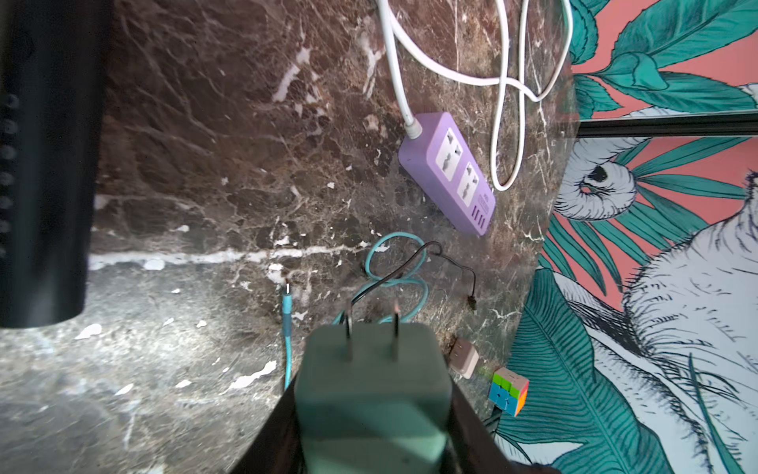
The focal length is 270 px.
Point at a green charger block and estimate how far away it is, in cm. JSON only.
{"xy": [372, 403], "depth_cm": 6.6}
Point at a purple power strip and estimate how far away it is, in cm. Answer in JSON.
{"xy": [435, 157], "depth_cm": 22.7}
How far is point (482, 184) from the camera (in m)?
0.298
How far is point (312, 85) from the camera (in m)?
0.172
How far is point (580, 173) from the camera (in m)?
0.714
